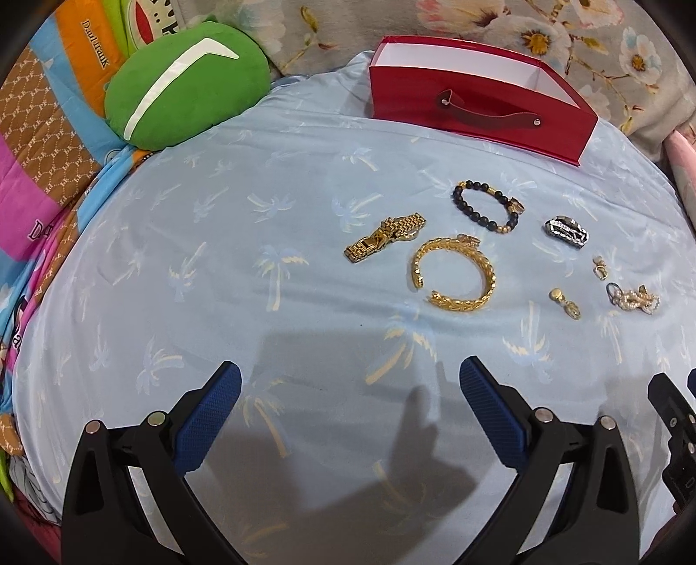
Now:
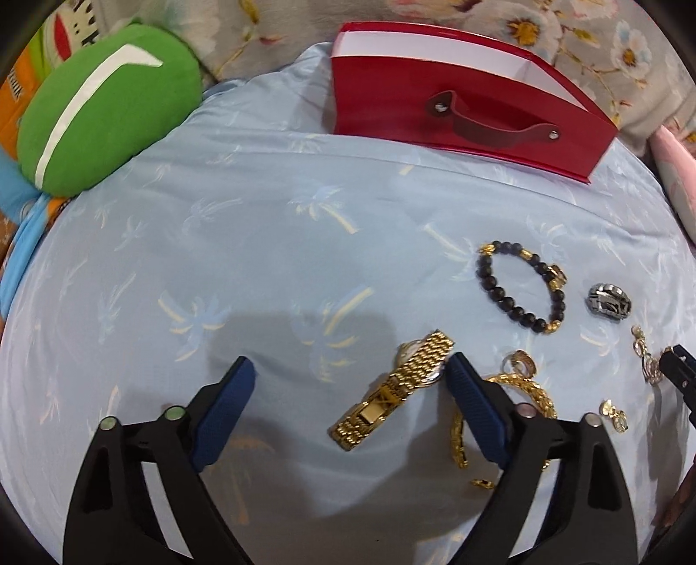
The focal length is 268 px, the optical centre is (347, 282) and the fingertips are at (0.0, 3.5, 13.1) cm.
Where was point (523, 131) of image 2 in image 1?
[506, 116]
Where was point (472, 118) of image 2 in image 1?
[465, 108]
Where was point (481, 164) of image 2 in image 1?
[475, 141]
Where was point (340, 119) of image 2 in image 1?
[376, 109]
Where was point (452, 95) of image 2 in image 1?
[450, 93]
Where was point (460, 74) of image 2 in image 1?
[460, 78]
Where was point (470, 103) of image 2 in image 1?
[466, 98]
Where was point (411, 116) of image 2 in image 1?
[426, 108]
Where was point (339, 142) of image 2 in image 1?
[375, 123]
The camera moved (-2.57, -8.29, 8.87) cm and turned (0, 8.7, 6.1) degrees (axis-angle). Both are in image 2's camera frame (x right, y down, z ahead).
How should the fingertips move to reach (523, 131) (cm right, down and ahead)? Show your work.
In image 1: (506, 116)
Lens distortion: large, but it has little effect on this depth
With the camera's turn undone = (506, 116) rotated by (0, -8.7, -6.1) degrees = (439, 115)
Shift in x = 439 - 523 = -84 px
Pixels from centre = 439 - 347 = 92 px
Depth = (focal length * move right - pixels from centre * move ahead) / shift = (268 * (-2.57) - 92 * 8.87) / (-84) = (-688.76 - 816.04) / (-84) = -1504.8 / (-84) = 17.9 cm
Right of the camera ~ 16.4 cm
Down from the camera ~ -14.0 cm
From the fingertips = (right, down, depth) - fingertips = (16.4, -14.0, 17.9) - (0.0, 3.5, 13.1) = (16.4, -17.5, 4.8) cm
Between the fingers? no
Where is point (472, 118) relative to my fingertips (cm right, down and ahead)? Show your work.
In image 1: (465, 108)
Lens distortion: too large to triangulate
Depth by eye ~ 19.6 cm
Right of the camera ~ 11.7 cm
Down from the camera ~ -15.3 cm
From the fingertips = (right, down, depth) - fingertips = (11.7, -15.3, 19.6) - (0.0, 3.5, 13.1) = (11.7, -18.8, 6.5) cm
Between the fingers? no
